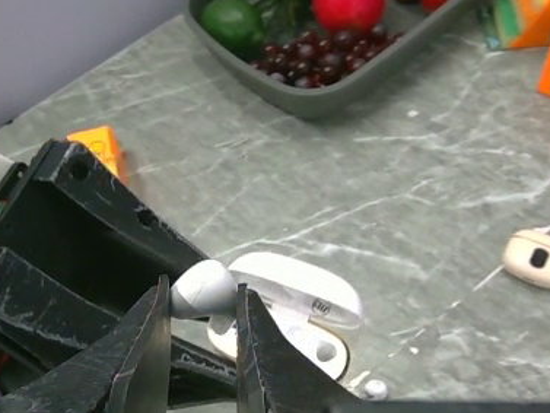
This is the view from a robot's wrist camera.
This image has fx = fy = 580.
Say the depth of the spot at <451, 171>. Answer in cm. 58.2
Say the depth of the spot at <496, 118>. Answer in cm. 60.8
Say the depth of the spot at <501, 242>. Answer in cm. 53.5
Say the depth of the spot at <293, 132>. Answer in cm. 63.2
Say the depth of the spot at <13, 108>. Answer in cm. 72.3
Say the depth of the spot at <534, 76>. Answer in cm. 63.0
